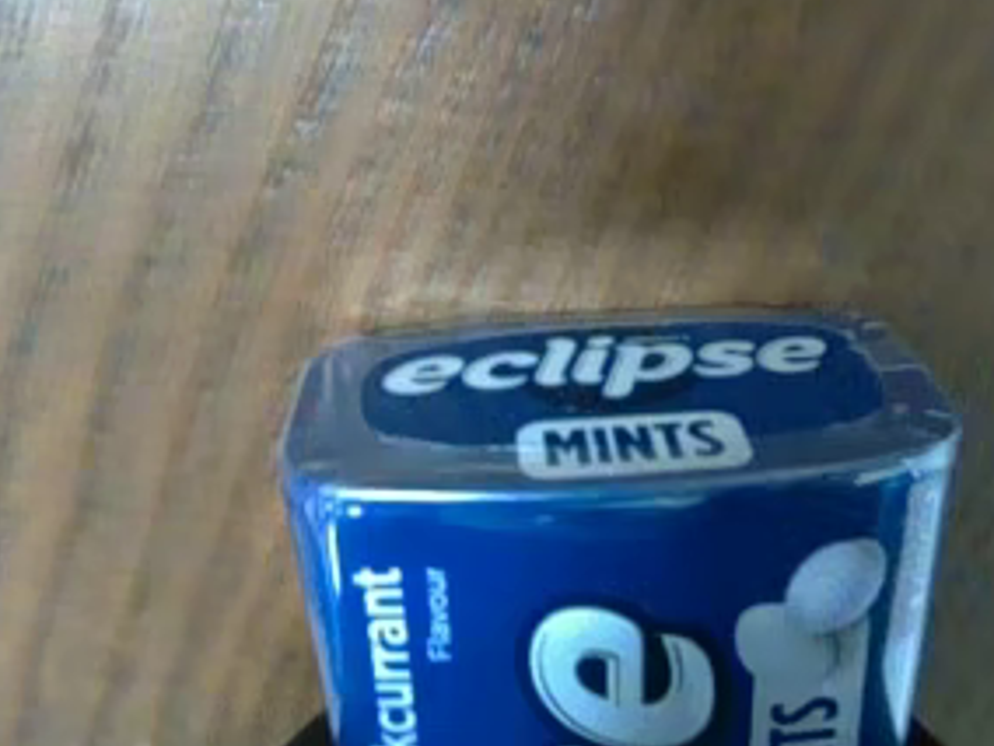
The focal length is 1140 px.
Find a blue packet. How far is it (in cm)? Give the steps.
Pixel: (617, 499)
Edge pixels: (320, 656), (918, 656)
Apparent size = 918 - 320 = 598 px
True size ~ 3.6 cm
Depth = focal length * true size / apparent size = 1140 * 3.6 / 598 = 6.9 cm
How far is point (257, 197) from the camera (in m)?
0.08
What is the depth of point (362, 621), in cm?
6.7
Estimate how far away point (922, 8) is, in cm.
7.8
